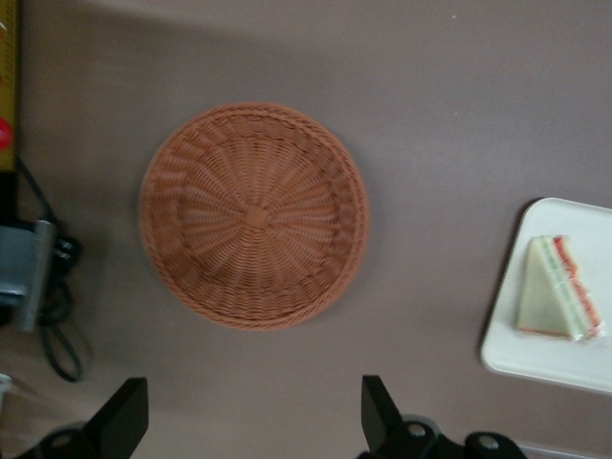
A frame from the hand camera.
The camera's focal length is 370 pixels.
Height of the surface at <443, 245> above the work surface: 0 mm
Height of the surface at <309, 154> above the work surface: 20 mm
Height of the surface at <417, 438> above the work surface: 430 mm
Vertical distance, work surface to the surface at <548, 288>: 23 mm
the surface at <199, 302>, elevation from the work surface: 44 mm
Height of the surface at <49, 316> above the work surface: 19 mm
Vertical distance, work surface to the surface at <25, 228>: 64 mm
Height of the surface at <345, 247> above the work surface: 38 mm
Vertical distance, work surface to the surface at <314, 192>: 15 mm
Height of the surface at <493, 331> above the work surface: 0 mm
